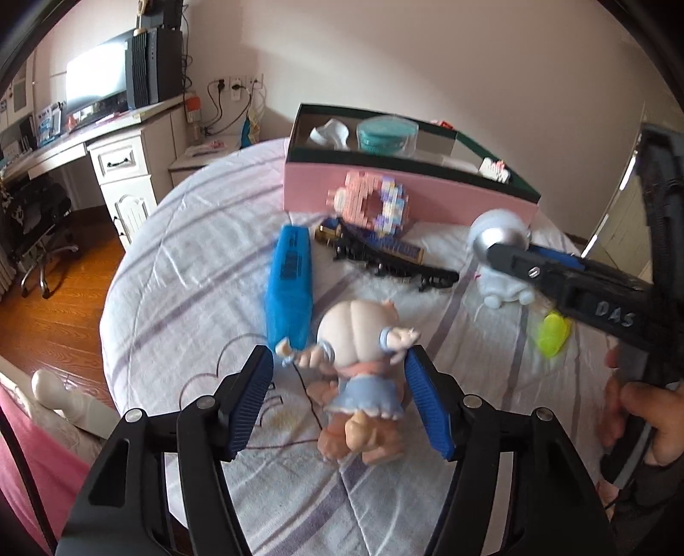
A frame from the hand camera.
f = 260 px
Q: I need the actual distance from point (251,462) to point (340,504), not the on-screen one.
A: About 41 mm.
Q: Can you estimate how far point (351,476) is from point (211,306)?
A: About 116 mm.
Q: depth from camera for point (211,306)
A: About 140 mm.
Q: I'd like the distance from the camera to point (351,476).
A: About 89 mm.
